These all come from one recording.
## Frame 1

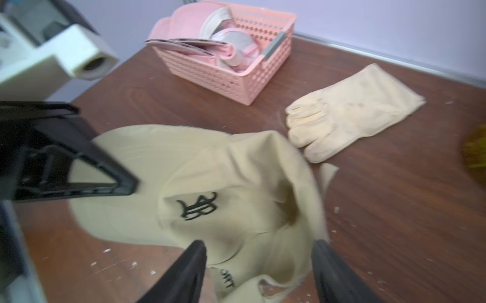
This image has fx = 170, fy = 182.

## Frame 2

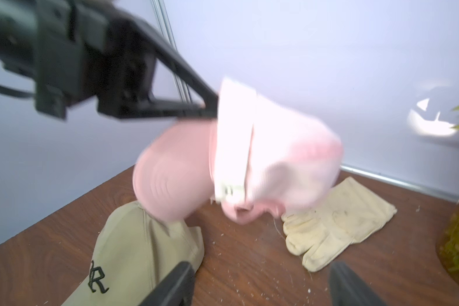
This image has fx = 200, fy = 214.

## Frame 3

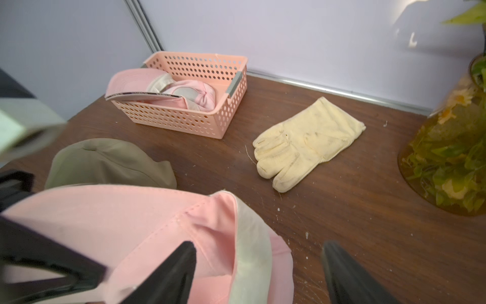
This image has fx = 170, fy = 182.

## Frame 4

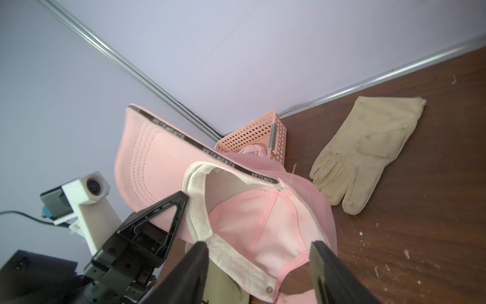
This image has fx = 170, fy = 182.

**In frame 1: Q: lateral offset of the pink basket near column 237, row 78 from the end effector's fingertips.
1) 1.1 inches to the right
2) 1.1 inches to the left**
2) 1.1 inches to the left

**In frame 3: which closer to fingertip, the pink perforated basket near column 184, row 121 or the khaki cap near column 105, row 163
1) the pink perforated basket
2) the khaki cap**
2) the khaki cap

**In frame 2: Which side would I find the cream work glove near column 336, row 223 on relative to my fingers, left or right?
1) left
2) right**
2) right

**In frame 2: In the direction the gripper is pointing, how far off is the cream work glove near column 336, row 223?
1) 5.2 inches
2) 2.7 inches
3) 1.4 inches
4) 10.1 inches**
4) 10.1 inches

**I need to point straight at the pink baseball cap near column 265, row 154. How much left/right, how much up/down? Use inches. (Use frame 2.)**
0.4 inches to the right, then 0.7 inches up

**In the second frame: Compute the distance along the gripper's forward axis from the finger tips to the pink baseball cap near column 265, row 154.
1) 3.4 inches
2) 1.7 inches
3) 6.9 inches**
1) 3.4 inches

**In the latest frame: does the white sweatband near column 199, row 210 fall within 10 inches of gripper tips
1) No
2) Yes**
2) Yes

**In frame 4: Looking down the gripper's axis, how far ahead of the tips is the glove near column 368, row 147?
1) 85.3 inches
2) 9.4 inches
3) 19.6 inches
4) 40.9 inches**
2) 9.4 inches

